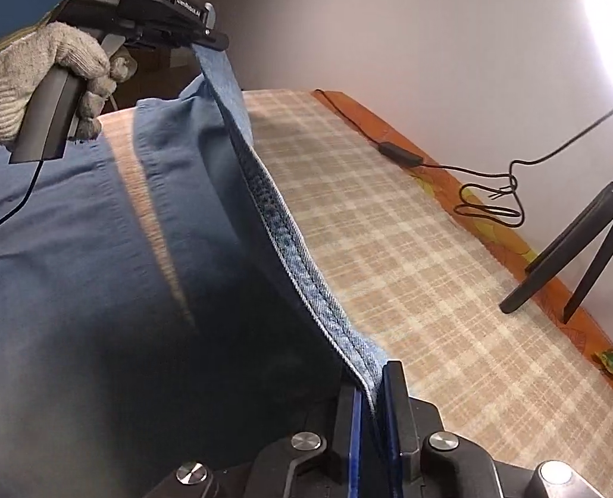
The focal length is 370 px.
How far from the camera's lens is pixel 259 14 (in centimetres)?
84.6

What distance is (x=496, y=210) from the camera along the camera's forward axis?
0.41 meters

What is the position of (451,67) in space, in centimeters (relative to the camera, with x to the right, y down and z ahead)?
(18.7, -25.2, 42.7)

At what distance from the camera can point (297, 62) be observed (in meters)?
0.75

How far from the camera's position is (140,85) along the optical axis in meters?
1.25

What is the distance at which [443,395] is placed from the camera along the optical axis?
0.761ft

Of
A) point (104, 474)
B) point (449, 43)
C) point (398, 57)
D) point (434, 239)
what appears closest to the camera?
point (104, 474)

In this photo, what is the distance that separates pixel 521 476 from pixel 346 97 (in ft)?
2.12

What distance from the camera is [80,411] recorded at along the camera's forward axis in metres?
0.18

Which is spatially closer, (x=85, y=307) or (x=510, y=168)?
(x=85, y=307)

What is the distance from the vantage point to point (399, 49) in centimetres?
49.6

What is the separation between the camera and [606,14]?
172mm

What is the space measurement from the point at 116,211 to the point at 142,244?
5.4 centimetres

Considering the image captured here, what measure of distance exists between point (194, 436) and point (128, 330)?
0.285 ft

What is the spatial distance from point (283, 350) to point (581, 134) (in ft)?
1.22

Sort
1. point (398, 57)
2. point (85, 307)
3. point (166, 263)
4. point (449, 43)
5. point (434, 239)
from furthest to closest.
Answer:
1. point (398, 57)
2. point (449, 43)
3. point (434, 239)
4. point (166, 263)
5. point (85, 307)

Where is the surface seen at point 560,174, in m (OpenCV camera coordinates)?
(0.283, -0.091, 0.337)

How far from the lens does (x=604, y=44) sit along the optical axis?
24.1 cm

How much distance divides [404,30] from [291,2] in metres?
0.38

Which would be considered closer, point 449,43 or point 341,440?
point 341,440

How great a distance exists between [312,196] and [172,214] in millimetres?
139

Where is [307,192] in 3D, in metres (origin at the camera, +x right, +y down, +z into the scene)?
(0.000, -0.058, 0.372)
